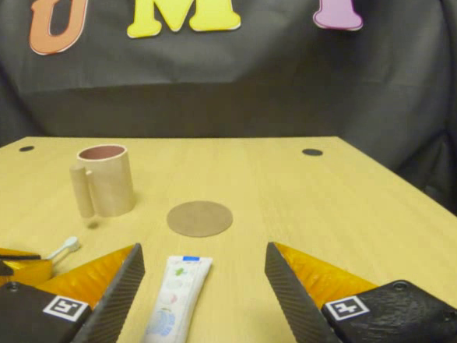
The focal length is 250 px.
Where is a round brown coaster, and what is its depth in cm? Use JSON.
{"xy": [197, 217], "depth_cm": 31.2}
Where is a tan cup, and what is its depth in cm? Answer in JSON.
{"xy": [100, 171], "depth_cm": 28.7}
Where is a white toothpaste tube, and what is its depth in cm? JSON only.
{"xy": [187, 268], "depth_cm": 20.5}
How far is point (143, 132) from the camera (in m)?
0.750
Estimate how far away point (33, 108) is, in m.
0.771
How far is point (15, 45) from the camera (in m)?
0.731
